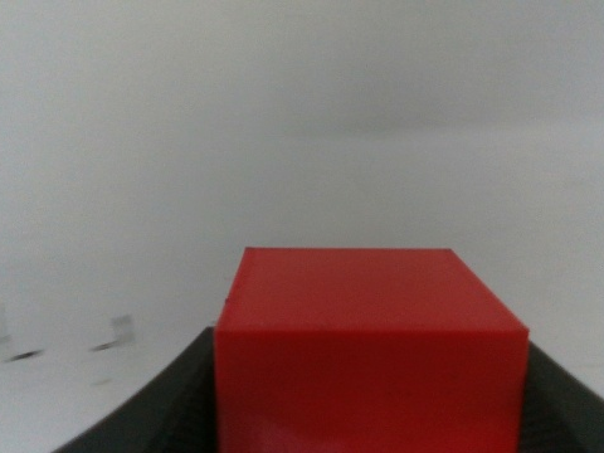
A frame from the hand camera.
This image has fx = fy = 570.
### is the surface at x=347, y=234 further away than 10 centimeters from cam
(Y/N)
Y

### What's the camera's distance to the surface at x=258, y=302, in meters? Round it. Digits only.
0.11

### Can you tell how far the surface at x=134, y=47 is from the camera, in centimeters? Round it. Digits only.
22

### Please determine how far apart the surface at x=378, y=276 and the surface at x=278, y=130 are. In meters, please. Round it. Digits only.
0.11

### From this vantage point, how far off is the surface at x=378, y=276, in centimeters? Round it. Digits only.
13

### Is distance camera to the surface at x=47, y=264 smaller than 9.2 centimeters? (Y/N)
N

